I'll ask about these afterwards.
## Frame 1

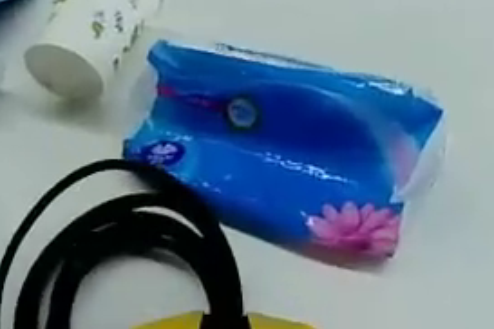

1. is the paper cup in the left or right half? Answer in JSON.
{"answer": "left"}
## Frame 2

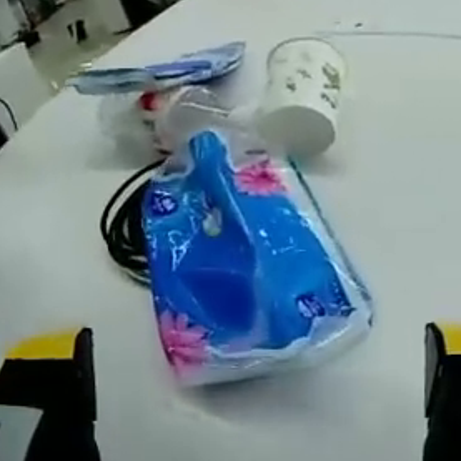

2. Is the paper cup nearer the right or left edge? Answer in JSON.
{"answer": "right"}
